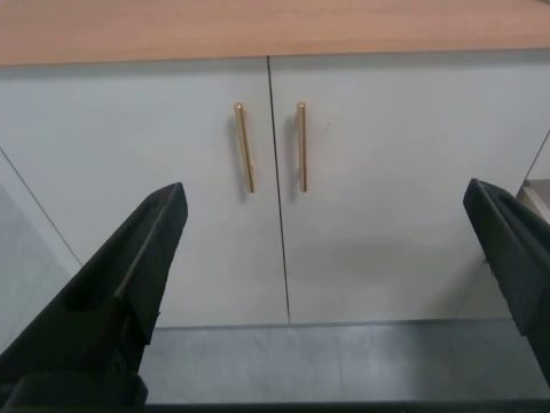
[request] the depth at the cabinet doors located at <273, 171>?
1: 886 millimeters 2: 583 millimeters 3: 384 millimeters 4: 1346 millimeters
[reply] 2: 583 millimeters
[request] the depth at pixel <267, 137>?
1: 538 millimeters 2: 155 millimeters 3: 289 millimeters
[reply] 1: 538 millimeters
[request] the depth at pixel <253, 308>?
1: 404 millimeters 2: 869 millimeters
[reply] 2: 869 millimeters
[request] the depth at pixel <218, 235>?
1: 685 millimeters 2: 427 millimeters 3: 266 millimeters
[reply] 1: 685 millimeters
[request] the depth at pixel <101, 83>?
1: 480 millimeters 2: 145 millimeters 3: 79 millimeters 4: 263 millimeters
[reply] 1: 480 millimeters
[request] the depth at pixel <277, 77>?
1: 140 millimeters 2: 210 millimeters 3: 315 millimeters 4: 474 millimeters
[reply] 4: 474 millimeters
[request] Which object lies further away from the lens, pixel <64, 264> or pixel <214, 45>?
1: pixel <214, 45> 2: pixel <64, 264>
[reply] 2: pixel <64, 264>
